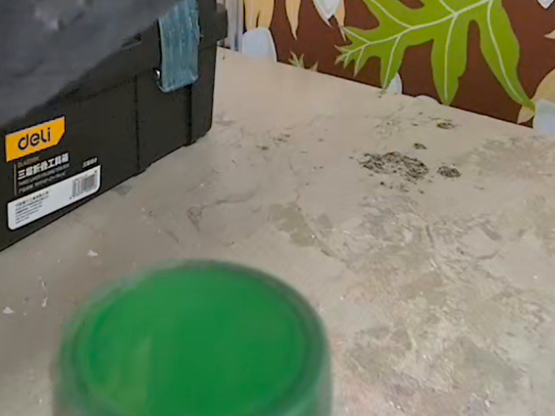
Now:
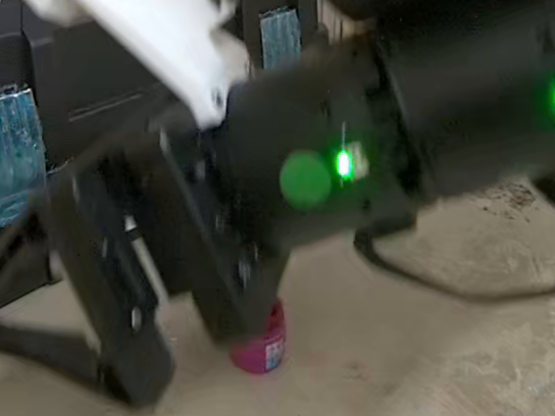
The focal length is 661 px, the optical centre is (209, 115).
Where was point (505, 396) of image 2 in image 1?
[401, 366]
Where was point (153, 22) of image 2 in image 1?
moved
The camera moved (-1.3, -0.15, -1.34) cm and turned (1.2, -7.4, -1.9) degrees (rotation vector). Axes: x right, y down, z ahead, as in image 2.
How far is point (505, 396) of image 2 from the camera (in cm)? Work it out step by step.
Same point in image 1: (401, 366)
Lens distortion: small, but non-square pixels can throw off triangulation
Depth ≈ 36.1 cm
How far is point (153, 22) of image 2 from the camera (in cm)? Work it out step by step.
Same point in image 1: it moved, so can't triangulate
Depth ≈ 21.0 cm
